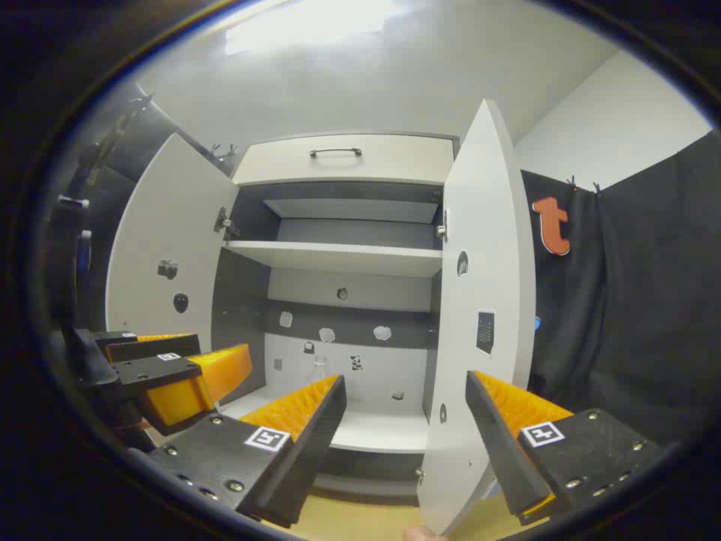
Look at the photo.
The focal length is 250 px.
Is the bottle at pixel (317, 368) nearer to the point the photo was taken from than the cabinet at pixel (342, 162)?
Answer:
No
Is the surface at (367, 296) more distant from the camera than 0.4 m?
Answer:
Yes
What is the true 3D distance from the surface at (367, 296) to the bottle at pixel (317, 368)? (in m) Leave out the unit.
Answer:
0.296
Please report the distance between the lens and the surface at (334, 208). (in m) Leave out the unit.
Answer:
0.636
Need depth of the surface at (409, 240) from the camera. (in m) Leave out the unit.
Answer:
0.689
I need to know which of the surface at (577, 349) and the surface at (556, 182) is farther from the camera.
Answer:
surface at (556, 182)
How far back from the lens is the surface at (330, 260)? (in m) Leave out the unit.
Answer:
0.547
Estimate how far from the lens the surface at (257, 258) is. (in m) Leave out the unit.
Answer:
0.609
